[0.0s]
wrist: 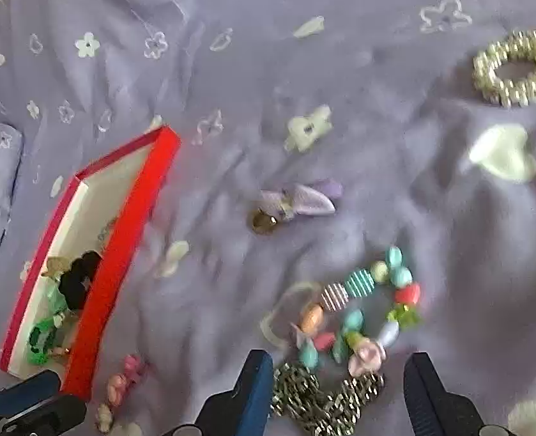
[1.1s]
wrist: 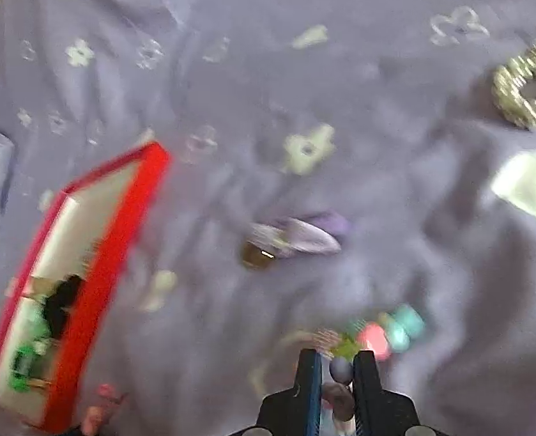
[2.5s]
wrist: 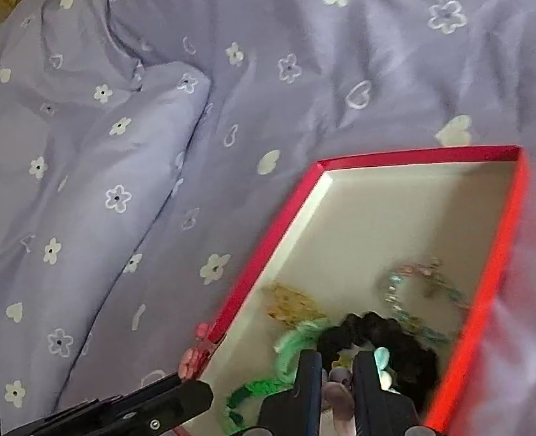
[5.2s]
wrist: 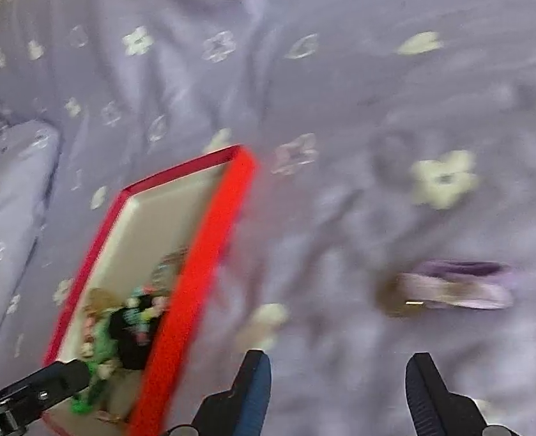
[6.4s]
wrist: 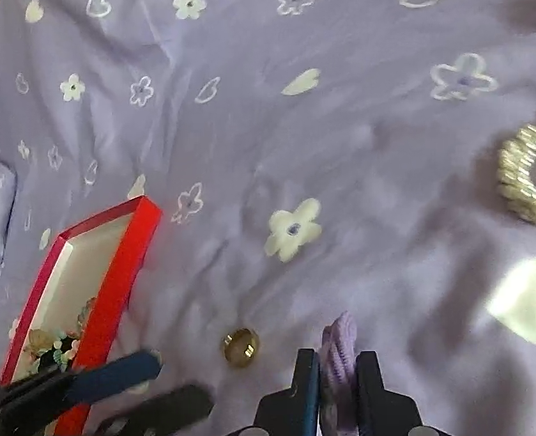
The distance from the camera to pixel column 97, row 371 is 193mm.
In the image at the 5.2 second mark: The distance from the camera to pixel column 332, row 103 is 330mm.
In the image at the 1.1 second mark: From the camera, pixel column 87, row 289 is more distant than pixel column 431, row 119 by 85mm.
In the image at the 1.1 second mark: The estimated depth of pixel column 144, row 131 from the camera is 482mm.
